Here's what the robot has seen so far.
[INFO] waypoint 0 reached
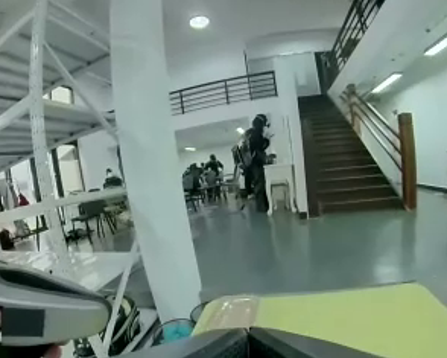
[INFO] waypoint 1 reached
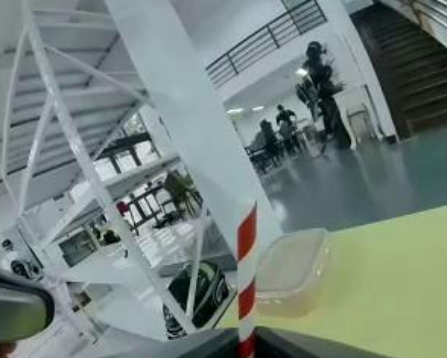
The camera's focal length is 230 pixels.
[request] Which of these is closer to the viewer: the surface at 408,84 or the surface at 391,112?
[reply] the surface at 391,112
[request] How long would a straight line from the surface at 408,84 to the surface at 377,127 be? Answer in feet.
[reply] 2.5 feet
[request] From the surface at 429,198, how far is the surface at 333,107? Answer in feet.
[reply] 8.0 feet
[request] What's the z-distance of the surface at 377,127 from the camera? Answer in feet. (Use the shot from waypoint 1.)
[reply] 8.7 feet
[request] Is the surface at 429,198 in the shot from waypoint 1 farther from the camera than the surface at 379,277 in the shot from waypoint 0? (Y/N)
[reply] N
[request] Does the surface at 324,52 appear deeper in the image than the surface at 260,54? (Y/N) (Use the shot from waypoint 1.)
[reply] N
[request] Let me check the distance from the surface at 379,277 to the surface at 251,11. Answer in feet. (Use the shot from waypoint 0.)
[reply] 23.4 feet
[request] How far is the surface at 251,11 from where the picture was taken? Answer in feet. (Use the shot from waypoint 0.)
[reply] 19.3 feet
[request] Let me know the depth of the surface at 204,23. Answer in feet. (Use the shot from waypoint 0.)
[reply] 19.7 feet
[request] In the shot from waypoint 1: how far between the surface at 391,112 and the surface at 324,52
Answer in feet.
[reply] 4.9 feet
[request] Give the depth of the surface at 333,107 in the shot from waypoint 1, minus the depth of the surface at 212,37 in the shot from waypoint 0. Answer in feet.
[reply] -12.4 feet
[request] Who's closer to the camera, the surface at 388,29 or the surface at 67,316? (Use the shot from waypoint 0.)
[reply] the surface at 67,316
